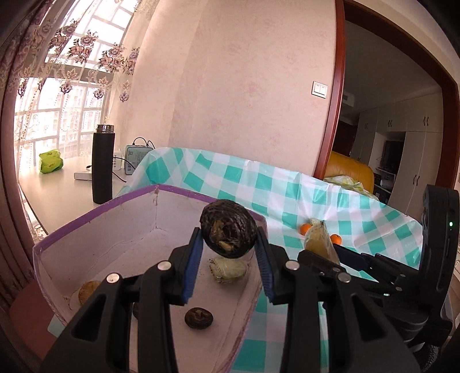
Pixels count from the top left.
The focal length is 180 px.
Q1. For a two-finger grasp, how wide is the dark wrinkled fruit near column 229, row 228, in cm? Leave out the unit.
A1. 3.4

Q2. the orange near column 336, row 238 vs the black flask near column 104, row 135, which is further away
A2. orange

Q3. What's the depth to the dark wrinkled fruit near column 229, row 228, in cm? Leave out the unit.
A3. 10.8

